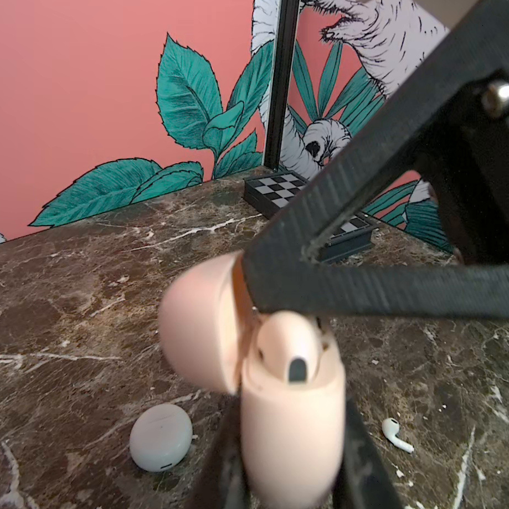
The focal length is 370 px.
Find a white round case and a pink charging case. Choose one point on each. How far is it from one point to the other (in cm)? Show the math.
White round case: at (160, 437), depth: about 30.4 cm
Pink charging case: at (287, 462), depth: about 6.5 cm
Difference across the image: about 17.2 cm
Depth difference = 30.4 - 6.5 = 23.9 cm
Straight-line distance = sqrt(difference across the image^2 + depth difference^2) = sqrt(17.2^2 + 23.9^2) = 29.4 cm
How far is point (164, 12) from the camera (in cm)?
64.2
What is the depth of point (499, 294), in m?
0.07
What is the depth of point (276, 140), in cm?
95.8
